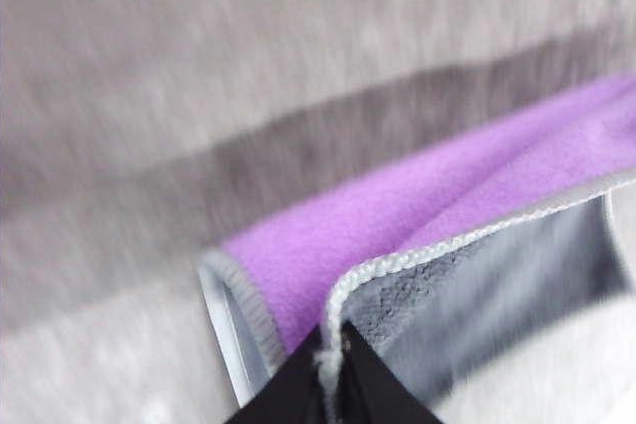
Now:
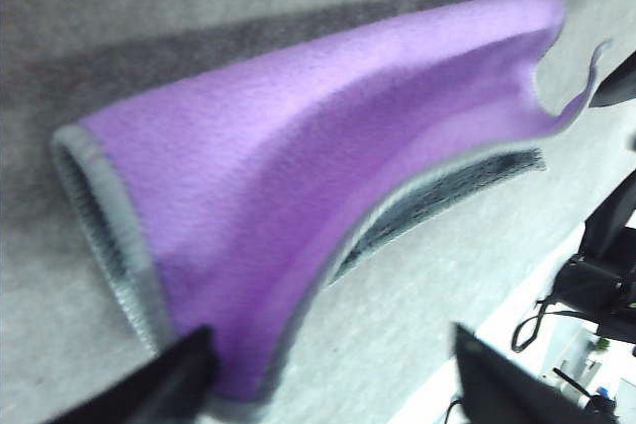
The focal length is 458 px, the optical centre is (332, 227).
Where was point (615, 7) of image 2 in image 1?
out of view
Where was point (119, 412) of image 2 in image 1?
on the gripper
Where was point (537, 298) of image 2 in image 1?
out of view
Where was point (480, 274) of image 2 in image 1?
[581, 396]
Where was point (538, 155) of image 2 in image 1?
[630, 282]
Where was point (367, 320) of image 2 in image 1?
out of view
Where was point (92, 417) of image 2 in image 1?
on the gripper
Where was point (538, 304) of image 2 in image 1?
out of view
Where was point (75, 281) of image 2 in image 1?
out of view
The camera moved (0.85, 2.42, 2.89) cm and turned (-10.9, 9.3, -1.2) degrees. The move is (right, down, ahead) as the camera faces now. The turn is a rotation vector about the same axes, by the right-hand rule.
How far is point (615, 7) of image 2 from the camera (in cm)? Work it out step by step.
In image 1: out of view, so can't triangulate
Depth by eye ≈ 34.8 cm
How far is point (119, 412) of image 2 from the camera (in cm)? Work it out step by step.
In image 1: it moves with the camera, so can't triangulate
Depth by eye ≈ 8.0 cm
